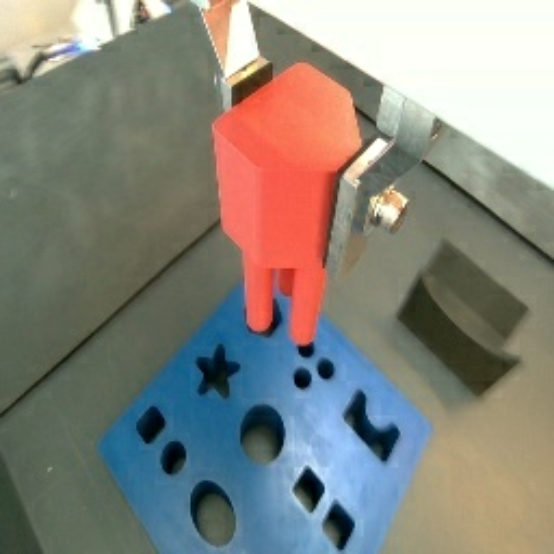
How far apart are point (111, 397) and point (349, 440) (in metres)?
0.259

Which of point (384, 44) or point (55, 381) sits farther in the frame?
point (55, 381)

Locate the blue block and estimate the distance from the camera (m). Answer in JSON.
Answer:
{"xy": [249, 390], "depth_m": 0.337}

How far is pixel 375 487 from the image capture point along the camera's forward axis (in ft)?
0.998

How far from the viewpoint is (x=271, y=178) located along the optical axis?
12.1 centimetres

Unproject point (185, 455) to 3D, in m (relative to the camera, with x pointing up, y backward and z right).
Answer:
(-0.133, -0.341, -0.086)

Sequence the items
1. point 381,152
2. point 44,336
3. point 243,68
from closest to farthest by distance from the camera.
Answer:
point 381,152
point 243,68
point 44,336

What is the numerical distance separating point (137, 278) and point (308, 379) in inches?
9.29

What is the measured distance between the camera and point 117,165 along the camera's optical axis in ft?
1.332

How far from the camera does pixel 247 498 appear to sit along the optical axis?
29.4 centimetres

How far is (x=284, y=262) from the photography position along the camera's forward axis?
14.5cm

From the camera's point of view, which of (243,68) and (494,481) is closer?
(243,68)

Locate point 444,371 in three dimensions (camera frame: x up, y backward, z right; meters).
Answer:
(-0.084, -0.411, 0.213)

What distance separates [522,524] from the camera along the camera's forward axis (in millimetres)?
341

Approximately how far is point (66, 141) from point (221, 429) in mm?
291

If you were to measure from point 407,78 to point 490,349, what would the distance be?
36.1 cm

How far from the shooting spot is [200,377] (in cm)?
34.0

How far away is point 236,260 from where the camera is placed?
1.537ft
